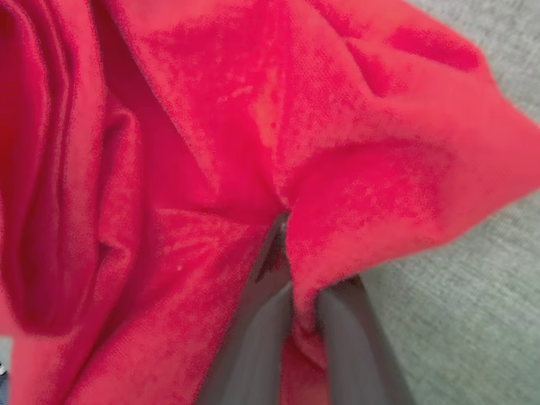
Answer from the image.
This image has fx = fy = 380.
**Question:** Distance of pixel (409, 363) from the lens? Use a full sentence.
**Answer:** The image puts pixel (409, 363) at a depth of 9.2 cm.

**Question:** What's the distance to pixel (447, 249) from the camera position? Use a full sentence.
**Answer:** The camera is separated from pixel (447, 249) by 8.6 cm.

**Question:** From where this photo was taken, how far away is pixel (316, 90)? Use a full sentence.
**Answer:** Pixel (316, 90) has a depth from the camera of 8.3 cm.

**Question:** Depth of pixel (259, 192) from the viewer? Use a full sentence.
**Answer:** From the viewpoint of this photo, pixel (259, 192) is 10.2 cm away.

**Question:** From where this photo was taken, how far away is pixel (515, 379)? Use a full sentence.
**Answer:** The distance between the lens and pixel (515, 379) is 8.2 cm.

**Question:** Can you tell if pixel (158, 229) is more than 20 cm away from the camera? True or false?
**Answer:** false

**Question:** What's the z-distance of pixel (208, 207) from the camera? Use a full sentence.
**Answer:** The depth of pixel (208, 207) is 10.6 cm.

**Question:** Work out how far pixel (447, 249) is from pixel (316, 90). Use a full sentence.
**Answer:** distance from pixel (447, 249) to pixel (316, 90) is roughly 4.7 cm

